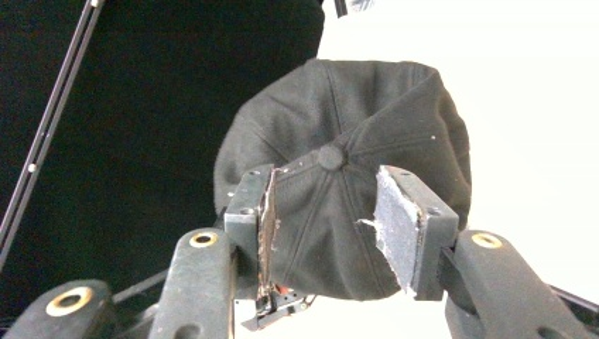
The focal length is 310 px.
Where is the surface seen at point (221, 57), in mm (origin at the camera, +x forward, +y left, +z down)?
(1196, 304, -437)

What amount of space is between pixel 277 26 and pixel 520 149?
1.132 metres

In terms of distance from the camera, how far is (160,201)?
1.243m

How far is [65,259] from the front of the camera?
1121mm

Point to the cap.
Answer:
(353, 175)

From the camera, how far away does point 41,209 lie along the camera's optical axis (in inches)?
40.47

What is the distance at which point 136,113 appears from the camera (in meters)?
1.096

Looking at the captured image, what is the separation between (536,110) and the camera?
1.217 feet

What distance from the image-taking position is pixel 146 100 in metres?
1.102

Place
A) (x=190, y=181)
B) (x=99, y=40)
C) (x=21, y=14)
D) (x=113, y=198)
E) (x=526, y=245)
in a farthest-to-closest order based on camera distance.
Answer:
1. (x=190, y=181)
2. (x=113, y=198)
3. (x=99, y=40)
4. (x=21, y=14)
5. (x=526, y=245)

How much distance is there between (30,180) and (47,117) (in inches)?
8.00

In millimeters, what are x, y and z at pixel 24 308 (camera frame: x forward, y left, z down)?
(1099, 986, 502)

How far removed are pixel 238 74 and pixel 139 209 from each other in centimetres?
67.0

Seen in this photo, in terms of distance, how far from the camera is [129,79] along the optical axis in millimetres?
1052

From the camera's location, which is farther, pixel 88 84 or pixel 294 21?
pixel 294 21

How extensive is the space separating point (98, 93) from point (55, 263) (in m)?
0.637

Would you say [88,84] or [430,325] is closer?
[430,325]

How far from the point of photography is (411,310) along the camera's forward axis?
401 mm
